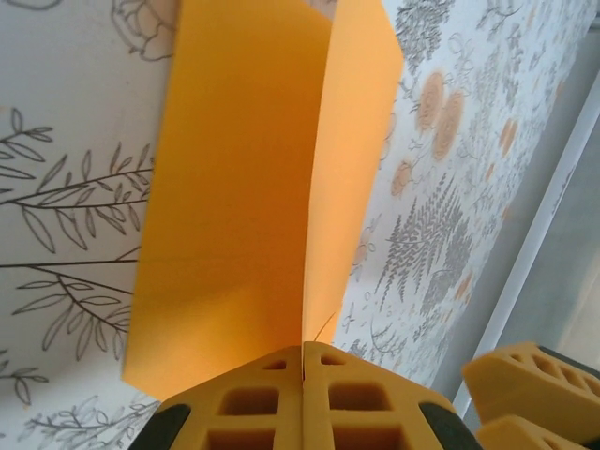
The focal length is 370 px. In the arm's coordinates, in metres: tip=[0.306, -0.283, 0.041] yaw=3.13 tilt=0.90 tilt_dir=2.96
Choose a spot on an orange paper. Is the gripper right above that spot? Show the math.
Orange paper: at (221, 299)
Where the gripper would land: (236, 318)
Offset right in the image ≈ -0.003 m
Offset up in the image ≈ 0.008 m
Image right, in the arm's axes = (cos(yaw), sin(yaw)) = (cos(3.13), sin(3.13)) = (-1.000, 0.012)
Image up, in the arm's axes = (-sin(yaw), cos(yaw)) = (-0.012, -1.000)
Move = offset right * image right + offset up * image up = -0.003 * (-1.000, 0.012) + 0.008 * (-0.012, -1.000) = (0.003, -0.008) m
Target = tip + move = (0.306, -0.283) + (0.003, -0.008) = (0.309, -0.291) m
Length of the move = sqrt(0.003^2 + (-0.008)^2) = 0.009 m
Lined up (within 0.02 m)? 0.009 < 0.02, so yes
